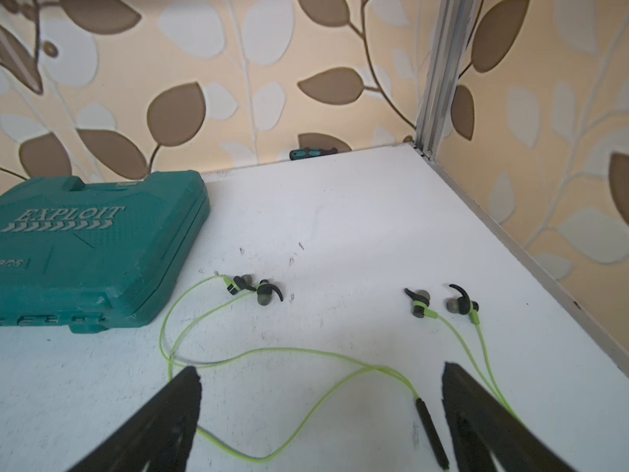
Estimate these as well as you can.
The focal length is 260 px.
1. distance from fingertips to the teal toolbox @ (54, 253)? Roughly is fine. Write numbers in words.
thirty-one centimetres
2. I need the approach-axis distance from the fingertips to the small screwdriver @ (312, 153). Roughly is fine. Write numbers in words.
forty-three centimetres
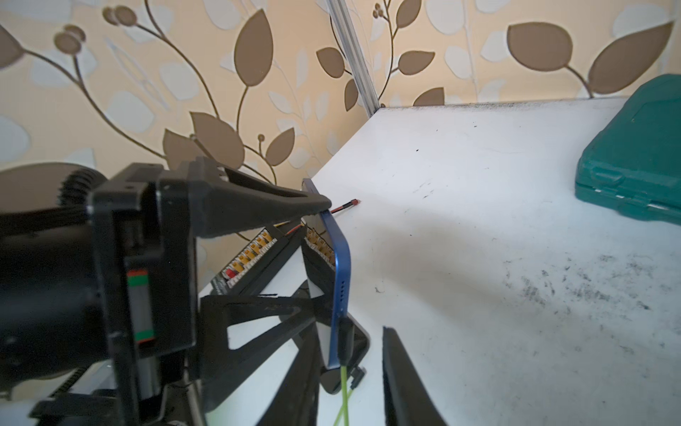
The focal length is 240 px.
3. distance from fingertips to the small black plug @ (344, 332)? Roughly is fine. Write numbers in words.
four centimetres
